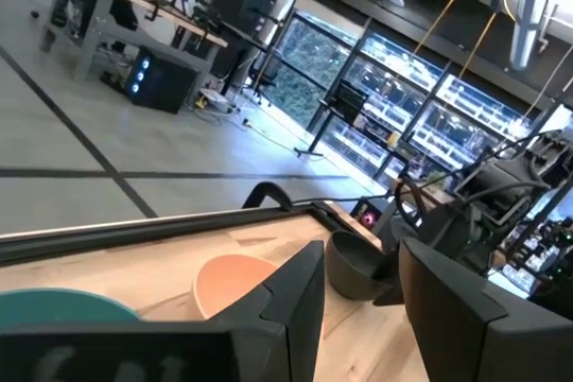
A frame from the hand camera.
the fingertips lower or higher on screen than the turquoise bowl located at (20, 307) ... higher
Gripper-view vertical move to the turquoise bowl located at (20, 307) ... down
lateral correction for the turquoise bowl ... left by 22.7 centimetres
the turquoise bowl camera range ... 23.9 centimetres
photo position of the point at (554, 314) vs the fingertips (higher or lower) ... lower
